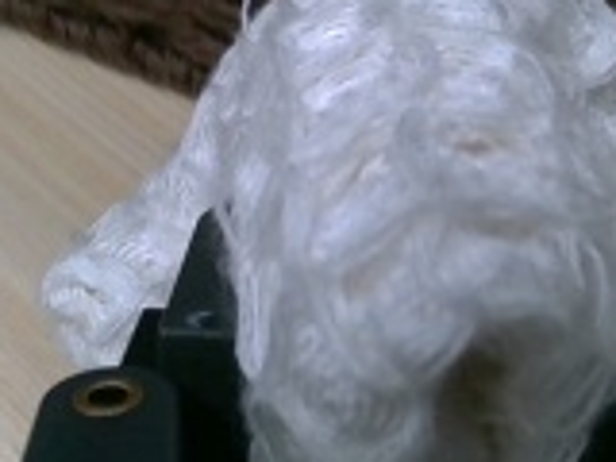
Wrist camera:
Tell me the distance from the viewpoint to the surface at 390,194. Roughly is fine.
7 cm
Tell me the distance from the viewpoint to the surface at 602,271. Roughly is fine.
7 cm
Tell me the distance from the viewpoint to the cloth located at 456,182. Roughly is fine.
7 cm
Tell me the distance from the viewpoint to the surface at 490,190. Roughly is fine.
7 cm
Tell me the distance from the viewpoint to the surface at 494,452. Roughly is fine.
7 cm
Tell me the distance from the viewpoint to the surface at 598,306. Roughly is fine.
7 cm
